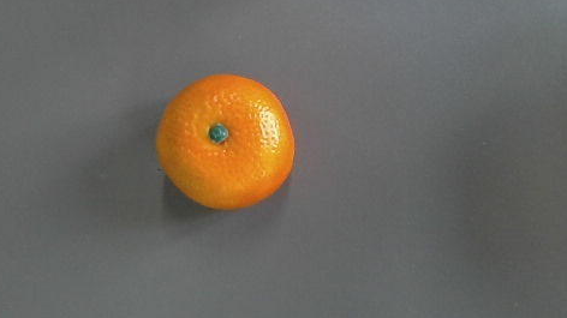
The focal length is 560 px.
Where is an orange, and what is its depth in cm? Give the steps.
Position in the image: (225, 132)
Opposite edges: (178, 93), (275, 190)
Size in pixels = sqrt((275 - 178)^2 + (190 - 93)^2) = 137 px
True size: about 6.9 cm
Distance = focal length * true size / size in pixels = 560 * 6.9 / 137 = 28.2 cm
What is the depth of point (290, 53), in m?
0.331
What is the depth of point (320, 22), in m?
0.333
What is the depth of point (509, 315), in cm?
29.6
